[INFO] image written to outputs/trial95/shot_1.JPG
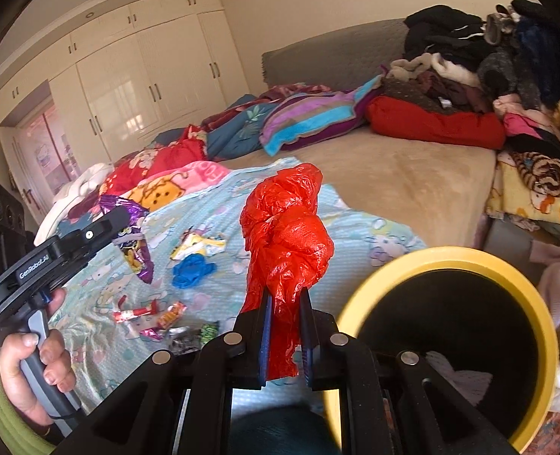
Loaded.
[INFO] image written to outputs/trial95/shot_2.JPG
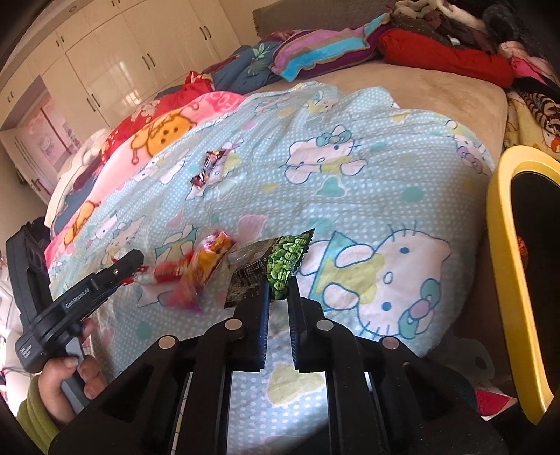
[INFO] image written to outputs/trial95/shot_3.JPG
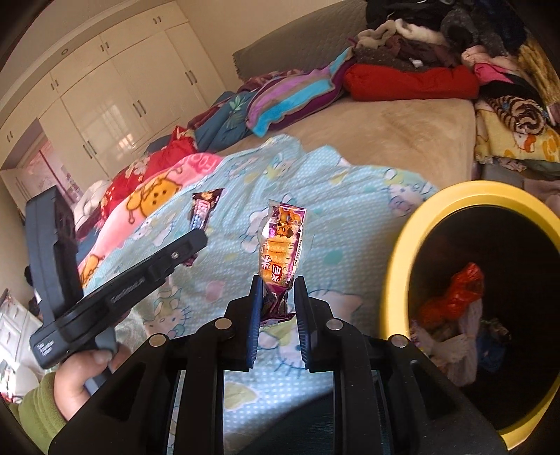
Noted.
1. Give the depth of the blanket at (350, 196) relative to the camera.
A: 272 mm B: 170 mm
A
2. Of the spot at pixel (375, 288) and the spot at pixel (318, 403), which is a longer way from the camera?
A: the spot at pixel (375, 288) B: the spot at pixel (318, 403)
A
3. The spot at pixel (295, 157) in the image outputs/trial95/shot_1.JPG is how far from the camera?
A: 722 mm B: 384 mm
A
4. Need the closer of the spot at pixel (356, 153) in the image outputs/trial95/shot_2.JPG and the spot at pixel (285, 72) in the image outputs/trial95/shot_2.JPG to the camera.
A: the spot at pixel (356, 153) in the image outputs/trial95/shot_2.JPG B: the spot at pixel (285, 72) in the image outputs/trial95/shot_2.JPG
A
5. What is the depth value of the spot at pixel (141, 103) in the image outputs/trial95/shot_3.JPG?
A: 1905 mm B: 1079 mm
A
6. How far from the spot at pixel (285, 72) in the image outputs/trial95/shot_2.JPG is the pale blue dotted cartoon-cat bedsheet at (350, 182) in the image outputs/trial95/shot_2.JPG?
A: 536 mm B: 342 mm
A
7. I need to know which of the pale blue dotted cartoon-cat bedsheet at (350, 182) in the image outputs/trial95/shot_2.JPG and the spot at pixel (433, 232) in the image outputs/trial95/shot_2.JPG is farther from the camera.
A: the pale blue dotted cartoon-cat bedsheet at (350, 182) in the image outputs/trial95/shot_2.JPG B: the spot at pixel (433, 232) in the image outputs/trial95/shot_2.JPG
A
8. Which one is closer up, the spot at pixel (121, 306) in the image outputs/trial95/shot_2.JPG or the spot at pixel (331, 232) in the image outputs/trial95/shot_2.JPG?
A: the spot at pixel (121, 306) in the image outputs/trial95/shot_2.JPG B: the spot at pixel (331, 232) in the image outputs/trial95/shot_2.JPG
B
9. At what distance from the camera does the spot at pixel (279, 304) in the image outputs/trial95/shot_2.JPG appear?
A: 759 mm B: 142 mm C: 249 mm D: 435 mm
B
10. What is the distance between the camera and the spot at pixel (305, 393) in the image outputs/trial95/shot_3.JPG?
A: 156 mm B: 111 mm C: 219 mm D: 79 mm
A
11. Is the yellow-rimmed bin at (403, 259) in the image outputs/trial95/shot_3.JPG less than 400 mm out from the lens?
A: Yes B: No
A
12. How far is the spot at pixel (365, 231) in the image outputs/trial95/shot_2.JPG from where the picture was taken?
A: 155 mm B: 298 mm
A
